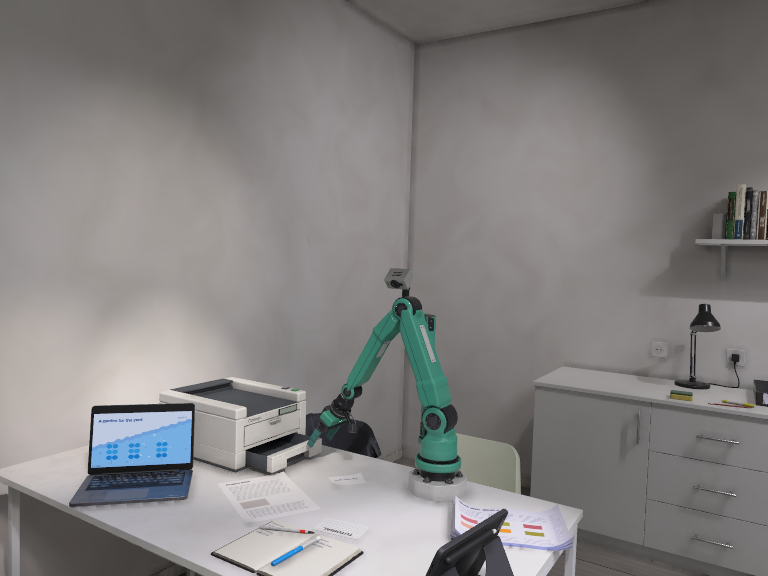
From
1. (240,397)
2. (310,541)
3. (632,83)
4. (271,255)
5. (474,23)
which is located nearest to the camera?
(310,541)

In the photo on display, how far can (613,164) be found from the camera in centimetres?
343.6

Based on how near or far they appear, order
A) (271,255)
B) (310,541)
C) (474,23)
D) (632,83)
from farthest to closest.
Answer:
1. (474,23)
2. (632,83)
3. (271,255)
4. (310,541)

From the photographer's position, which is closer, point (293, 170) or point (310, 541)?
point (310, 541)

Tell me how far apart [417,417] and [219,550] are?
2.90 meters

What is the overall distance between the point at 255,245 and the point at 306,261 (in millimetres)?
399

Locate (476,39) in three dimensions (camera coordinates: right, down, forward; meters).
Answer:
(0.602, -1.617, 3.864)

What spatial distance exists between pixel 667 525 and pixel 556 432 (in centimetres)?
64.5

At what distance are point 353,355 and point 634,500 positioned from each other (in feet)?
5.69

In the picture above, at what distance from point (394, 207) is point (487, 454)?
214.1cm

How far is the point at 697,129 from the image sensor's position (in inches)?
126.03

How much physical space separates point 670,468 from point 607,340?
869 millimetres

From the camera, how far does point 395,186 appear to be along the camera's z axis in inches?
157.43

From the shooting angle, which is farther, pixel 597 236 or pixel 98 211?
pixel 597 236

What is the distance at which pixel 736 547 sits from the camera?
2.67m

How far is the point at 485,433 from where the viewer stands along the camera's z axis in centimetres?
391.2

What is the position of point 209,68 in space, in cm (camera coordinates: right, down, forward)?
(-77.1, -97.0, 262.5)

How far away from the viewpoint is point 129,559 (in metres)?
2.42

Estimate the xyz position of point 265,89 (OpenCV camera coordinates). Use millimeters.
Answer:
(-583, -977, 2923)

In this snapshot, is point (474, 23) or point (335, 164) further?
point (474, 23)

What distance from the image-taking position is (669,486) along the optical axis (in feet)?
9.23

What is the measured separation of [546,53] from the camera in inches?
142.66

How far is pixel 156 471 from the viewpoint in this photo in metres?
1.83
